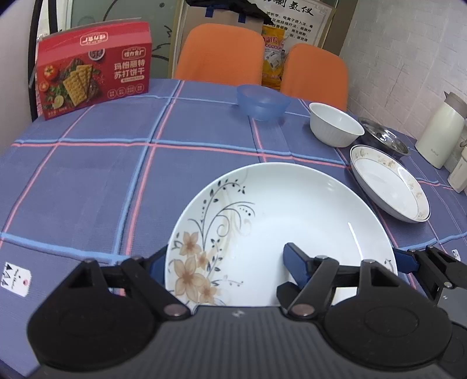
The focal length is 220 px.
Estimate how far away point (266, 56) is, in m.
1.084
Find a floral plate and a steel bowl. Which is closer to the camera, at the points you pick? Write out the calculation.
Floral plate: at (229, 237), depth ≈ 15.4 cm
Steel bowl: at (376, 138), depth ≈ 35.3 cm
Compare the depths: 15.4 < 35.3
Closer: floral plate
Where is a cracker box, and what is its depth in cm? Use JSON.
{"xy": [95, 63], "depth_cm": 26.6}
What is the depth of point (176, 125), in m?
0.308
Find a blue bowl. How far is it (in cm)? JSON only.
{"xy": [261, 103], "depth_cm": 33.6}
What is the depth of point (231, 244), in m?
0.153
